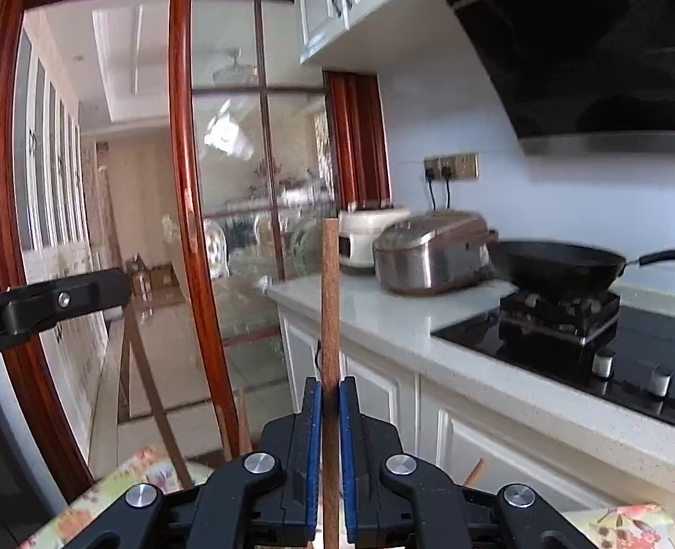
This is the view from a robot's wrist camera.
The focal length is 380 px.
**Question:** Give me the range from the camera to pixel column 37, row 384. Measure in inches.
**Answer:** 40.5

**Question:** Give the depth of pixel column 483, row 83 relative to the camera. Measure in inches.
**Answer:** 41.3

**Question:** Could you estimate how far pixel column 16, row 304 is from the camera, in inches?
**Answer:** 3.5

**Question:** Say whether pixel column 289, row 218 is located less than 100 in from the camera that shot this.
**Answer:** Yep.

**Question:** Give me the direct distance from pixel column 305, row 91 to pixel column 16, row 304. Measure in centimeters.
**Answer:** 161.0

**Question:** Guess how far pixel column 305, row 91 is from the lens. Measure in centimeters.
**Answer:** 148.9

